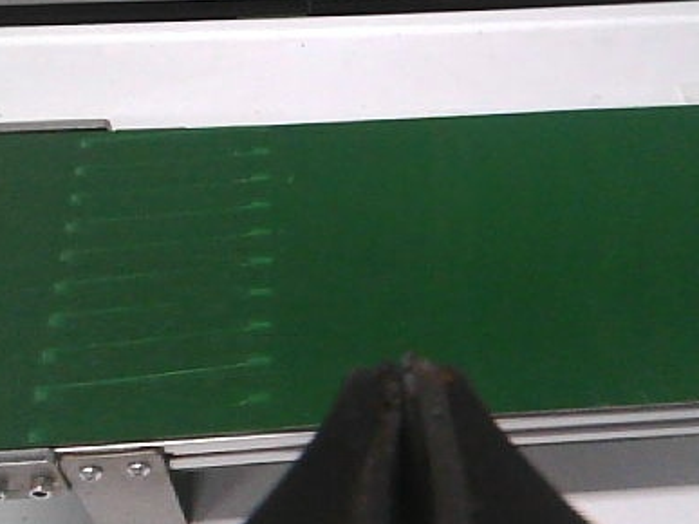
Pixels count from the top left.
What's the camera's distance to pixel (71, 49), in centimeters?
Somewhere near 52.0 centimeters.

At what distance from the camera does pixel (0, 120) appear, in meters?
Depth: 0.486 meters.

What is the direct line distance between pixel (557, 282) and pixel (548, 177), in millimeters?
Around 54 millimeters, point to point.

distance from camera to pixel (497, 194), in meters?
Estimated at 0.363 meters.

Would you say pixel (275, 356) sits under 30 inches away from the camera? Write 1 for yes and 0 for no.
1

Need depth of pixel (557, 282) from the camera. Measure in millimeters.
Its depth is about 336 millimeters.

